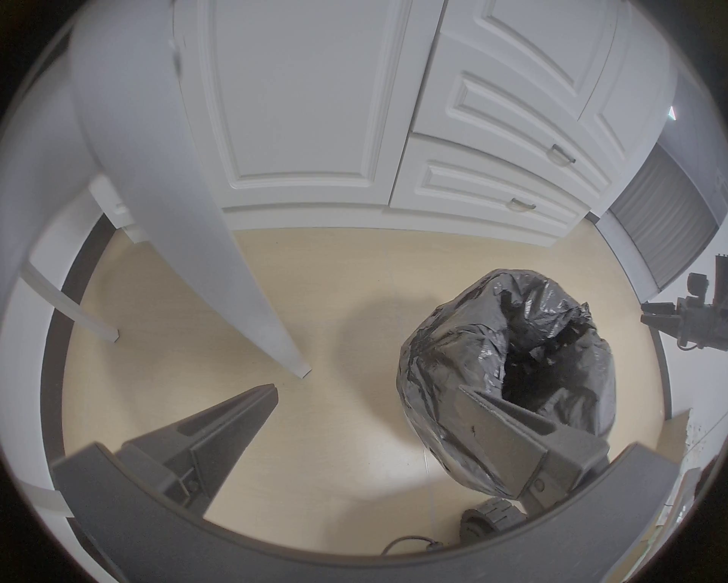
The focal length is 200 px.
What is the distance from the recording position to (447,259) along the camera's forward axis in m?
0.505

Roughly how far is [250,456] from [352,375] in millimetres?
226

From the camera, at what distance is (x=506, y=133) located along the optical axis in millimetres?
272

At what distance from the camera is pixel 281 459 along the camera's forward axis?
0.791 feet

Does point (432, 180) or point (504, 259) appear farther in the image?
point (504, 259)

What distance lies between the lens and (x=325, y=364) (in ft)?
1.092

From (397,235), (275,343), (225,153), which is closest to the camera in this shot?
(275,343)

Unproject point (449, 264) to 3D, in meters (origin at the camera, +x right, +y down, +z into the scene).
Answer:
(0.231, -0.074, 0.497)

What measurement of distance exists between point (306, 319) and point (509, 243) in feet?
2.365

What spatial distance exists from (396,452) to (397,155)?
1.772 feet

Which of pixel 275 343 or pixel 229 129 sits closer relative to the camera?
pixel 275 343

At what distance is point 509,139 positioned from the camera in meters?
0.281

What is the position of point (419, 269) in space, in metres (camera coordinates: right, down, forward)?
(0.141, -0.056, 0.473)

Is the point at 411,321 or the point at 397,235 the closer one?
the point at 411,321

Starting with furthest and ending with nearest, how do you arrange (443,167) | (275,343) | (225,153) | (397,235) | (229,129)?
1. (397,235)
2. (443,167)
3. (225,153)
4. (229,129)
5. (275,343)

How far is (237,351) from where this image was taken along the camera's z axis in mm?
318

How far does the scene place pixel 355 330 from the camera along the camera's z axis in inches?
14.71

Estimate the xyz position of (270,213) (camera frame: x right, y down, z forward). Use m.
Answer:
(-0.222, -0.189, 0.429)

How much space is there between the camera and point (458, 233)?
0.565 meters

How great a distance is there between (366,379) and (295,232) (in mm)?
387

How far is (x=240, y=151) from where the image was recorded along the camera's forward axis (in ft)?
0.922

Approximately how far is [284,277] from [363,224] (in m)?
0.245

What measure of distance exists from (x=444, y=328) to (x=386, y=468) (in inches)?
10.91
